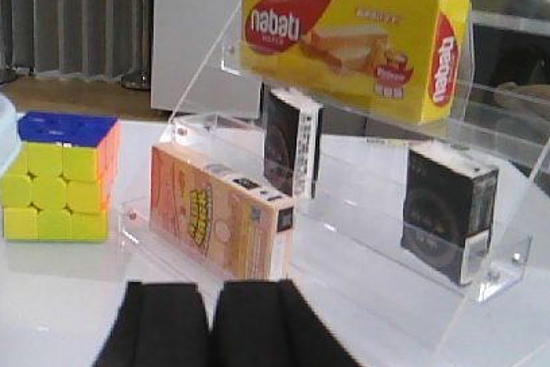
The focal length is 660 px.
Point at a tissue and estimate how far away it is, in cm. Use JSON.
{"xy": [449, 211], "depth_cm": 39.6}
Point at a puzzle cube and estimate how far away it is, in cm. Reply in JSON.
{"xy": [58, 177], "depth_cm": 56.4}
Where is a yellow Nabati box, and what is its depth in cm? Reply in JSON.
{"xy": [351, 39], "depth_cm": 50.4}
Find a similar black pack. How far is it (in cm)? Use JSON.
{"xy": [291, 140], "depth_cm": 49.9}
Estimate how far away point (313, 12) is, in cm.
53.0
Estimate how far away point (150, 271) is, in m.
0.55
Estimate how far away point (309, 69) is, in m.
0.54
